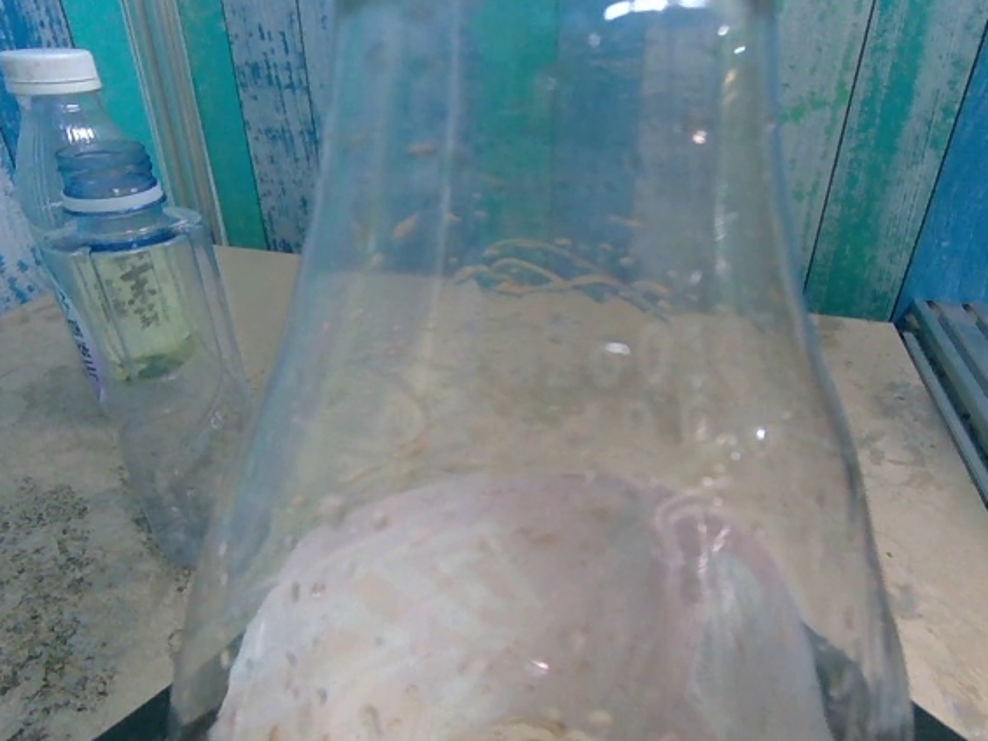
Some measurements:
1. Suppose two copies of the bottle @ (x=133, y=263) slid sideways at the same speed in opposite directions. Which way, left or right, is the one that exits the photo first going?
left
2. A scanner reads this picture one horizontal line at a time, beginning with the bottom line. Which of the bottle @ (x=133, y=263) or the white cap @ (x=32, y=70) does it reach first?
the bottle
3. If a slot were just wide enough for the bottle @ (x=133, y=263) to pass through, could the white cap @ (x=32, y=70) pass through it too?
yes
